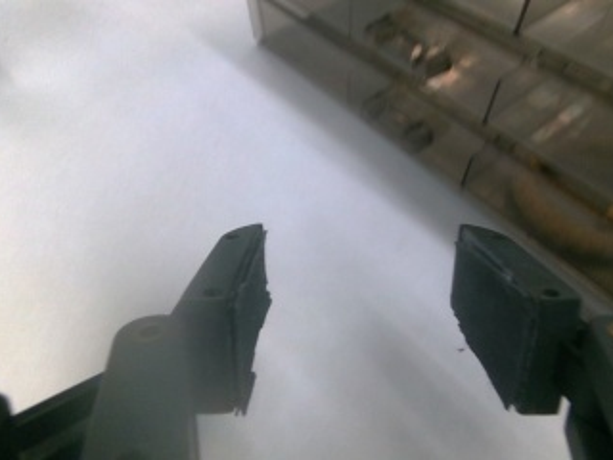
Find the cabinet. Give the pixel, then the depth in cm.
(539, 106), 12.0 centimeters

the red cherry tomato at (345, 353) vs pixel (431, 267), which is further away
I don't see a red cherry tomato.

